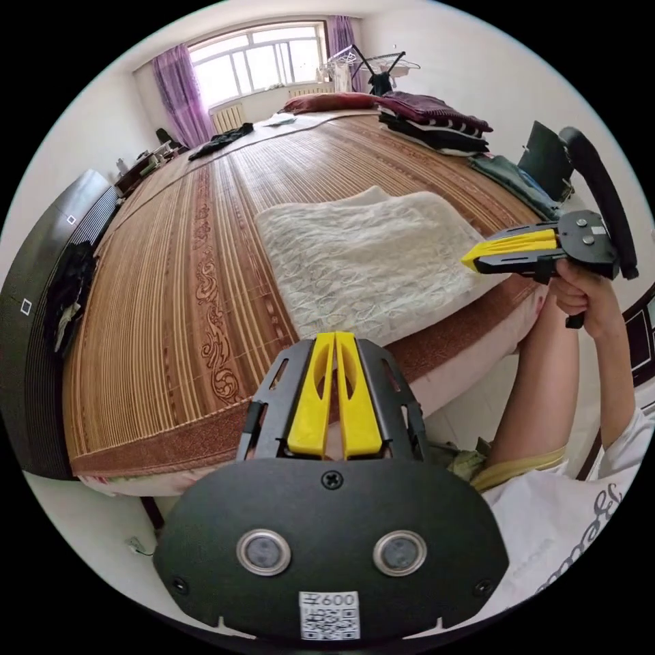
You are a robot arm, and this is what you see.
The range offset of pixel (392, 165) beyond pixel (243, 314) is 21 centimetres.
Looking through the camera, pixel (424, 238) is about 35 centimetres away.
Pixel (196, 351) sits 36 centimetres from the camera.
